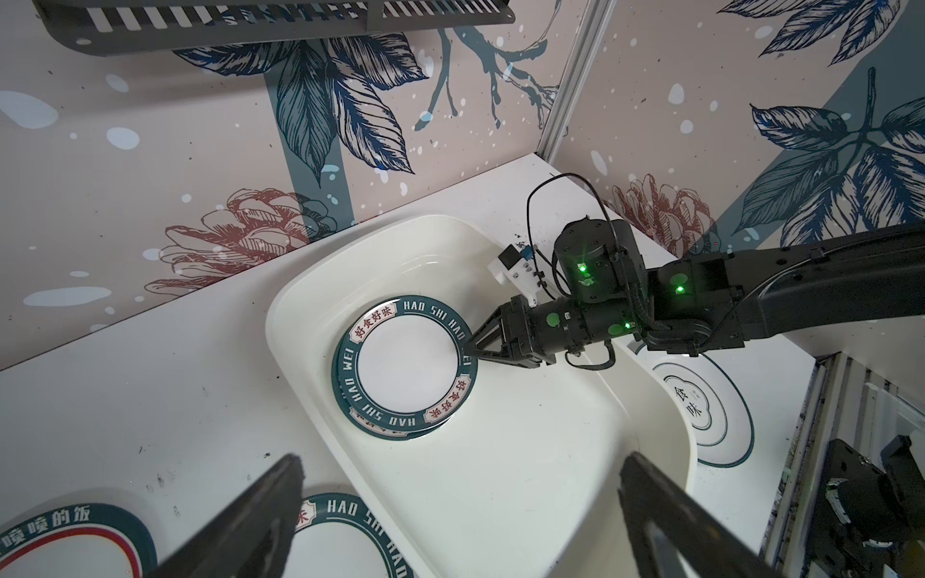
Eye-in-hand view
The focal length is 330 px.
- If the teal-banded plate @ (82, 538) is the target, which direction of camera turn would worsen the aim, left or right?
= right
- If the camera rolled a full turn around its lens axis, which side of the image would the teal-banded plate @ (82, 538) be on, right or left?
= left
